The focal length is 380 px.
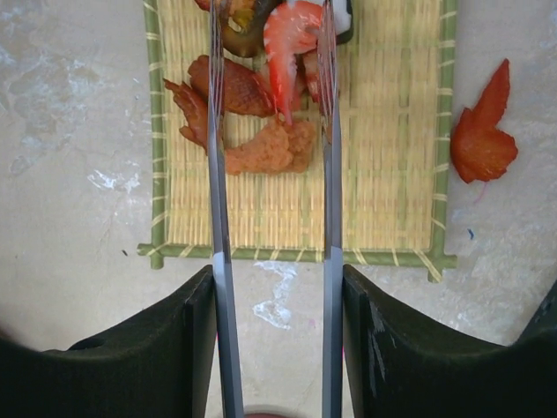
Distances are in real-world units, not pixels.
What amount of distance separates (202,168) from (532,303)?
0.848 feet

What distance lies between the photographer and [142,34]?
0.292 m

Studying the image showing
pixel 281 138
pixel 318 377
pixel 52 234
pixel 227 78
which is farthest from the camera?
pixel 52 234

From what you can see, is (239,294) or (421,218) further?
(239,294)

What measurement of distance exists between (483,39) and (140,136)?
0.256 metres

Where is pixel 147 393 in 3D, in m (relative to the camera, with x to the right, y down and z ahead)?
(-0.023, 0.033, 0.067)

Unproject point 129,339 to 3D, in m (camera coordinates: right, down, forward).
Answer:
(-0.031, 0.027, 0.079)

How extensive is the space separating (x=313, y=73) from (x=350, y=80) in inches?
1.30

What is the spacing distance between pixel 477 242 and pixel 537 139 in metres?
0.079

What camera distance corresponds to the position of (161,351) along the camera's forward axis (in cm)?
7.5

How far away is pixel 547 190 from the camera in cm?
25.7

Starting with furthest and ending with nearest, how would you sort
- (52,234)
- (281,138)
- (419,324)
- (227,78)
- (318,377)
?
1. (52,234)
2. (318,377)
3. (227,78)
4. (281,138)
5. (419,324)

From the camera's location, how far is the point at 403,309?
0.100 m

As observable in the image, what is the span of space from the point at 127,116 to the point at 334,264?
236 mm

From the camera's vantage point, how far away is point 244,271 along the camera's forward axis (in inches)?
11.84

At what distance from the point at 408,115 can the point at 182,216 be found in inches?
6.96

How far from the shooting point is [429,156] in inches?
10.13

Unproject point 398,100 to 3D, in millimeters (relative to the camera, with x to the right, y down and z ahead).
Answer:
(82, -73, 259)

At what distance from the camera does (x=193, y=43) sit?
276mm

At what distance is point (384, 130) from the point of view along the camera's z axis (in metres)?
0.263

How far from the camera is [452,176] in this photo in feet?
0.872

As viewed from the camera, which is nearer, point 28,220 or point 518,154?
point 518,154

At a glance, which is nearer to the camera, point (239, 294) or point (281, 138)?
point (281, 138)
